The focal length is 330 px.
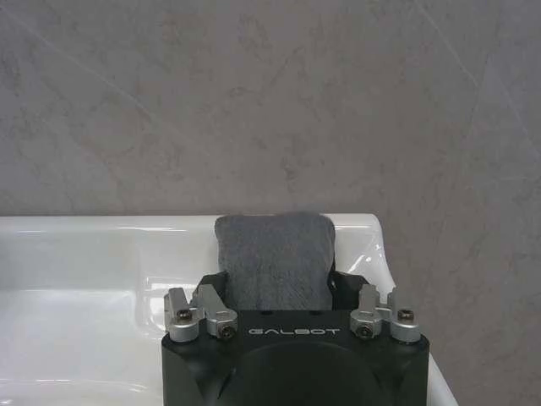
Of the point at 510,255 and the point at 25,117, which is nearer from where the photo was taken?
the point at 25,117

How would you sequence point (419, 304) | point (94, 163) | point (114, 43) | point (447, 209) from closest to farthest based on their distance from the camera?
1. point (114, 43)
2. point (94, 163)
3. point (447, 209)
4. point (419, 304)

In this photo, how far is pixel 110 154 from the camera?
0.28 meters

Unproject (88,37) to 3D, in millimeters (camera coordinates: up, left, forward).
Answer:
(122, 128, 236)

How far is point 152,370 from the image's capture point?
251 mm

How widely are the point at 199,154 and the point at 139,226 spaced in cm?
8.6

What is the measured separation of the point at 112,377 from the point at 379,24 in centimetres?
33.8

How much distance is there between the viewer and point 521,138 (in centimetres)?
30.0

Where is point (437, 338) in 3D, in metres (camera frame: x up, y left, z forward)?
(-0.170, -0.220, 0.418)

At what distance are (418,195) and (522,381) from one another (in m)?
0.36

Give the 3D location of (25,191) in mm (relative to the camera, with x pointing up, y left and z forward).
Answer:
(13, 215, 292)

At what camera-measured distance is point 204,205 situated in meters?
0.32

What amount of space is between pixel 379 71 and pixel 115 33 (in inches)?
8.12

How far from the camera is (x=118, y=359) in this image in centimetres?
25.9

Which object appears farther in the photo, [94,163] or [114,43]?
[94,163]

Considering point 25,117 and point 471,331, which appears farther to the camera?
point 471,331

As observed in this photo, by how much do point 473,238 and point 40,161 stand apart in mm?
426

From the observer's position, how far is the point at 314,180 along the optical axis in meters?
0.31

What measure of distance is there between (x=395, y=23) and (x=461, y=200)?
0.18 meters

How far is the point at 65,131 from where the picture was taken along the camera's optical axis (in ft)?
0.87

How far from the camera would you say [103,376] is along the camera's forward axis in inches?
9.72

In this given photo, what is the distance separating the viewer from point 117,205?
0.31 meters

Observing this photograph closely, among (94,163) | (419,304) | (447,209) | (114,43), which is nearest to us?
(114,43)
